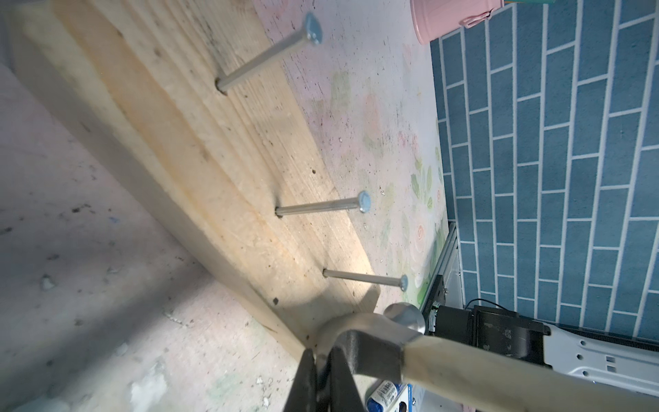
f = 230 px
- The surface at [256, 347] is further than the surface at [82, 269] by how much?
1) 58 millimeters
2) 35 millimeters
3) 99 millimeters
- 1) 58 millimeters
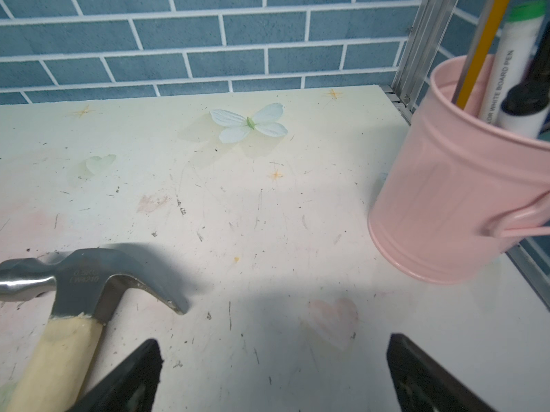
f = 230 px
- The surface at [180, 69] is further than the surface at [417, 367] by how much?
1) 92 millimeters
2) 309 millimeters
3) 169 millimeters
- 2) 309 millimeters
